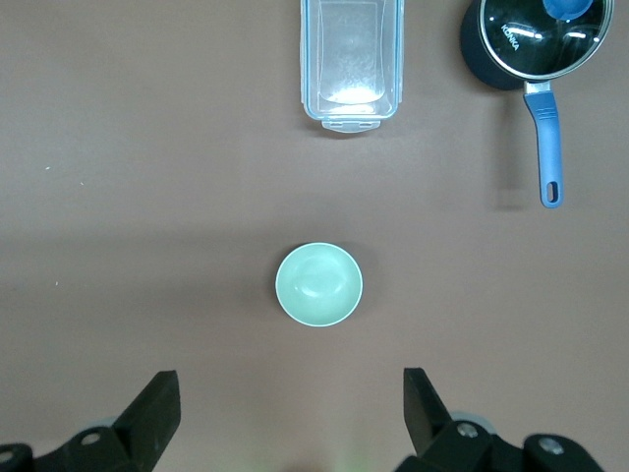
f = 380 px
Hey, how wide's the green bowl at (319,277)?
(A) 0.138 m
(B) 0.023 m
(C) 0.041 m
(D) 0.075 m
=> A
